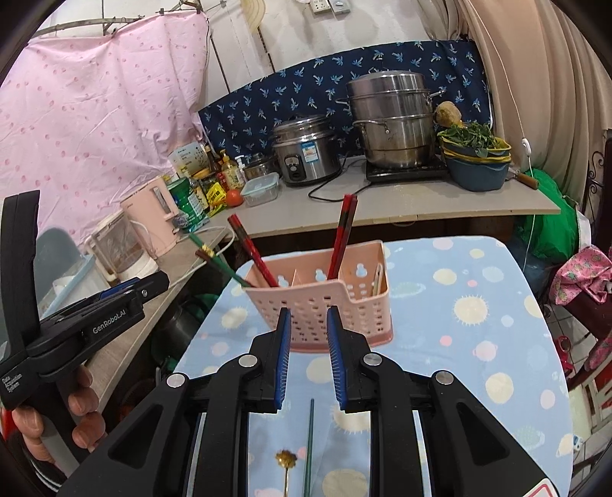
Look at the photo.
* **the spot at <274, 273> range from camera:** 35.2 cm
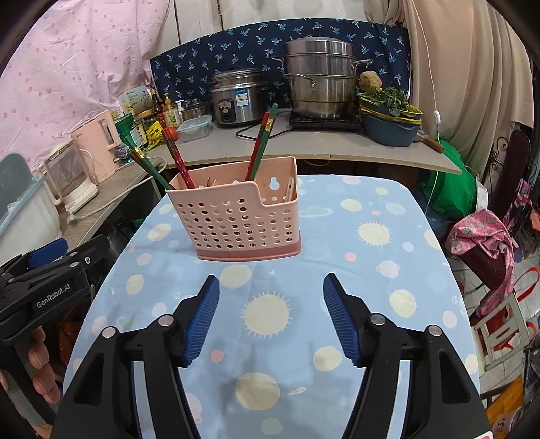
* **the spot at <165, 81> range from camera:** 92.3 cm
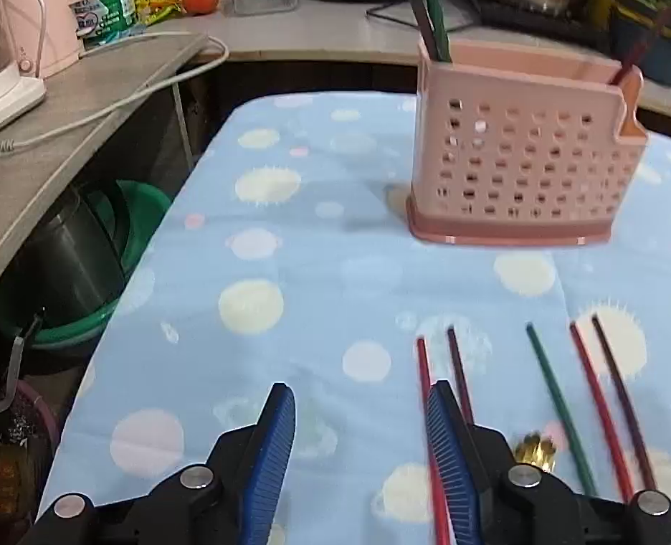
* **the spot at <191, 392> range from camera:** 25.6 cm
